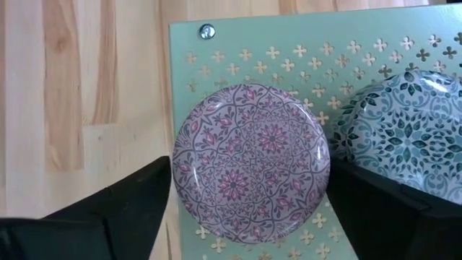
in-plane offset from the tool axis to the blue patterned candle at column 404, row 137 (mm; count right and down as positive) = (56, -21)
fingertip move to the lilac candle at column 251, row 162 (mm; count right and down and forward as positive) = (-2, -14, -21)
